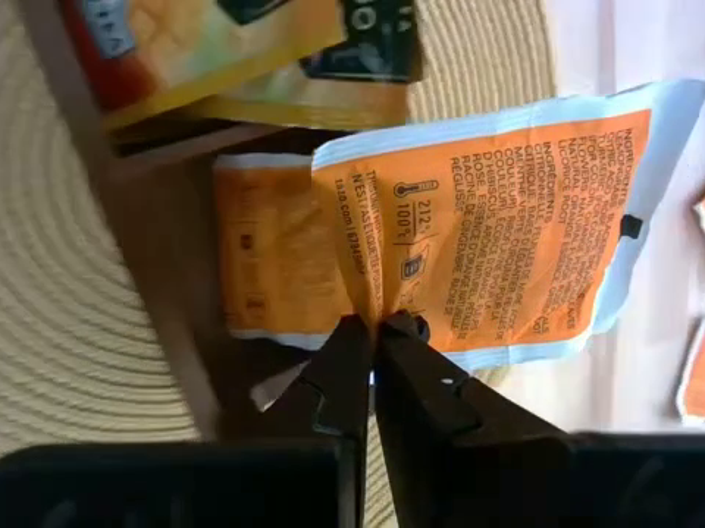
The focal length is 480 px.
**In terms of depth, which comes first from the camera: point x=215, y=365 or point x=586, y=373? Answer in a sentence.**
Out of point x=215, y=365 and point x=586, y=373, closest to the camera is point x=215, y=365.

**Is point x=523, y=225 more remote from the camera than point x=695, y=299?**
no

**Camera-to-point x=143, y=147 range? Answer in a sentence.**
The estimated depth of point x=143, y=147 from the camera is 0.138 metres.

